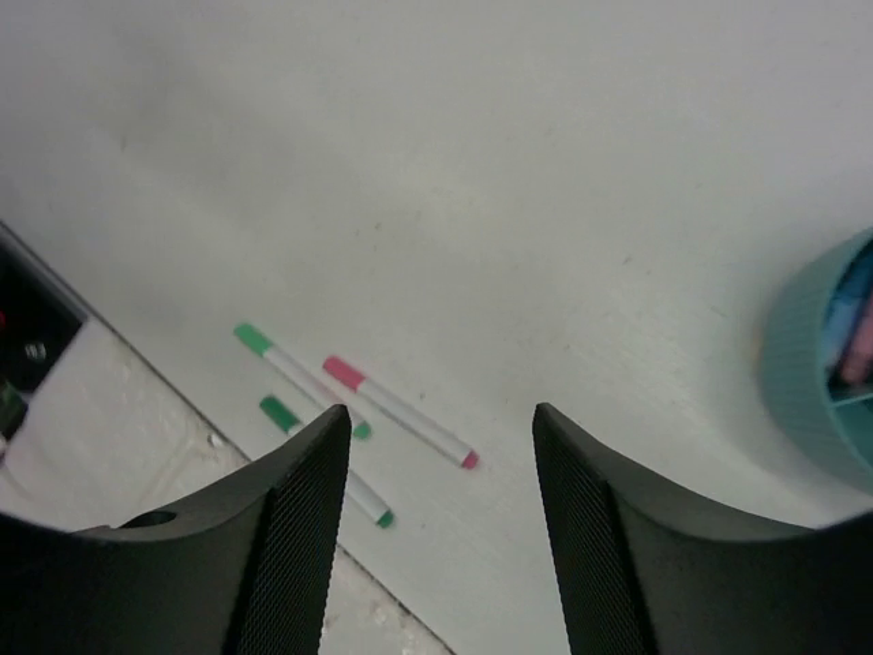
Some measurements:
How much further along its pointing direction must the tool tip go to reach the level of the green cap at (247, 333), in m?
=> 0.165 meters
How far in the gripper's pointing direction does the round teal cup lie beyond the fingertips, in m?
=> 0.035 meters
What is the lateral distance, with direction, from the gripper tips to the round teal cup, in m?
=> 0.170 meters right
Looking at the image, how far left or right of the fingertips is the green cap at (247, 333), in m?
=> 0.142 meters left
